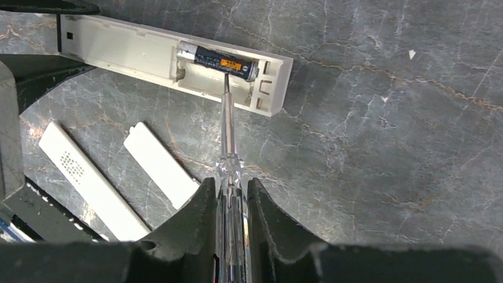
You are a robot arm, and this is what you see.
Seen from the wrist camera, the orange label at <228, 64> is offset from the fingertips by 0.3 cm to the left.
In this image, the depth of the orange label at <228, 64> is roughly 16.3 cm.
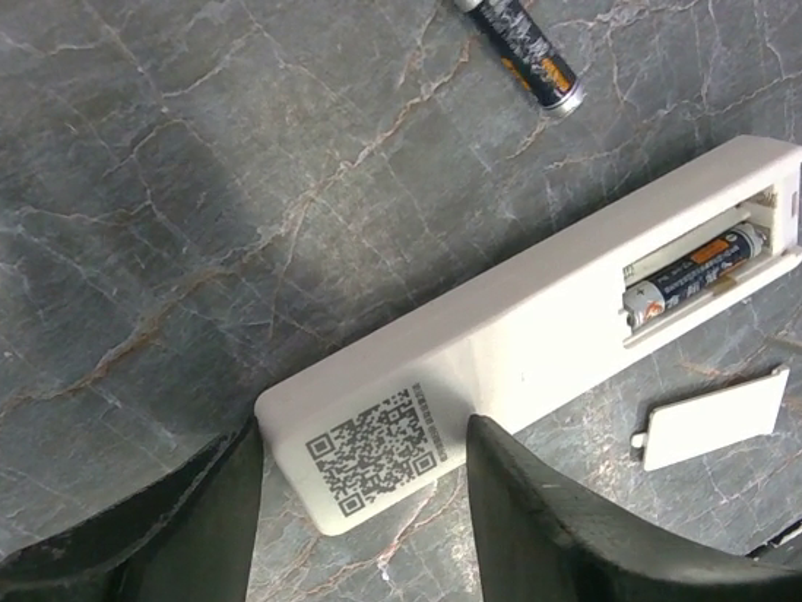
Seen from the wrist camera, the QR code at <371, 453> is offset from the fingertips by 0.2 cm to the right.
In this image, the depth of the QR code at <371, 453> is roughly 14.2 cm.
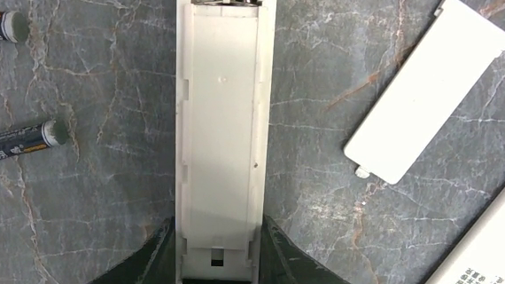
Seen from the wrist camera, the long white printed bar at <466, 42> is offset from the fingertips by 8.3 cm to the right.
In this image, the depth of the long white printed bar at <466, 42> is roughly 12.6 cm.
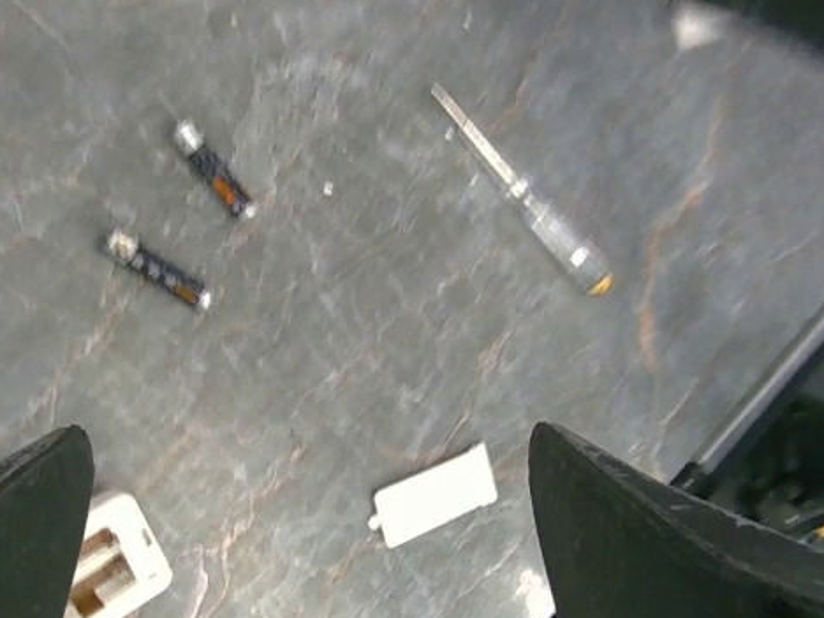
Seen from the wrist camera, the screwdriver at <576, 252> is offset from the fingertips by 13.4 cm to the right.
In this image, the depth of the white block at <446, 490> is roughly 32.9 cm.
